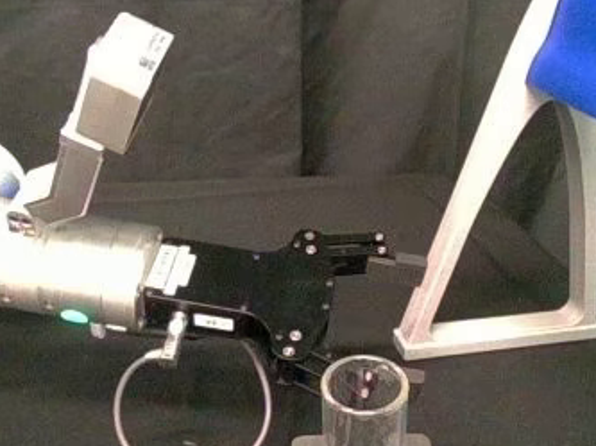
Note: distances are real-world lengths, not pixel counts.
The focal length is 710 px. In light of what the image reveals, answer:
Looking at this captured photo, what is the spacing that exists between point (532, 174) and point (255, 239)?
0.408m

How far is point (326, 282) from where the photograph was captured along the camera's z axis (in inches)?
15.09

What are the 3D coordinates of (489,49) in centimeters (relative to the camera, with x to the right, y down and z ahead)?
(22.4, -20.3, 81.9)

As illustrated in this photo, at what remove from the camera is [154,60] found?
27.9 cm

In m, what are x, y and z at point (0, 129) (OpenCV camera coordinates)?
(-0.329, -0.103, 0.784)

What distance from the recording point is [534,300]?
618 mm

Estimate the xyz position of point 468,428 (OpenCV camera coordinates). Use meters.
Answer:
(0.114, 0.138, 0.467)

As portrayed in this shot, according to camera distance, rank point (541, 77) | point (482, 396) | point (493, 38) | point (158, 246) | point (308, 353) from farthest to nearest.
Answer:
1. point (493, 38)
2. point (482, 396)
3. point (541, 77)
4. point (158, 246)
5. point (308, 353)

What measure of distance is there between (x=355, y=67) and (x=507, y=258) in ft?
0.943

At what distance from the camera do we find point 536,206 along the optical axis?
3.060 ft

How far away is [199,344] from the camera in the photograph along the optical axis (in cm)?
52.8

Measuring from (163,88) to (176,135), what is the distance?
0.185 ft

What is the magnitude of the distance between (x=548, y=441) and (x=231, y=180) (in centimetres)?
49.1

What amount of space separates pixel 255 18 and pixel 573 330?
0.453m

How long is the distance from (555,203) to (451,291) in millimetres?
372

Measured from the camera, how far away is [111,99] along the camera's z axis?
0.900 ft

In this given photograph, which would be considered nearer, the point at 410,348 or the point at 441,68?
the point at 410,348

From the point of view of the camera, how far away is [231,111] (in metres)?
0.809

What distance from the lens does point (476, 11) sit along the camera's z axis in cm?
79.8

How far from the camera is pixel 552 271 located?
667mm

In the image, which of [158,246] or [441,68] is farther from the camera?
[441,68]

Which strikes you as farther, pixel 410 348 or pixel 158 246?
pixel 410 348

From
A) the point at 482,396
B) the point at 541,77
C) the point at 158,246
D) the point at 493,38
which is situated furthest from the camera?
the point at 493,38
